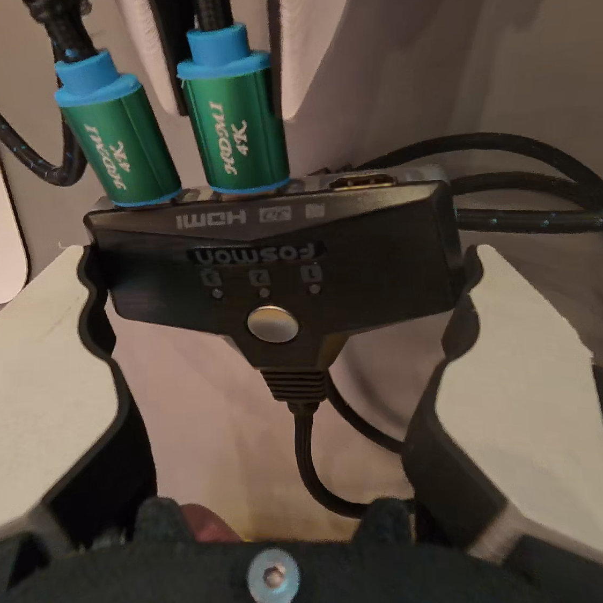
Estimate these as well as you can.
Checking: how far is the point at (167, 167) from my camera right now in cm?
10.6
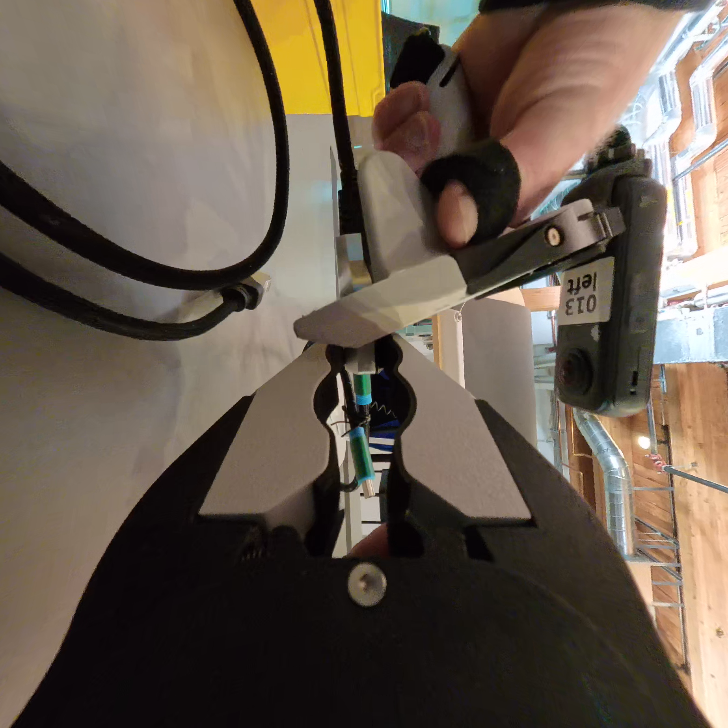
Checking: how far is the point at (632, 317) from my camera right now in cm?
14.6
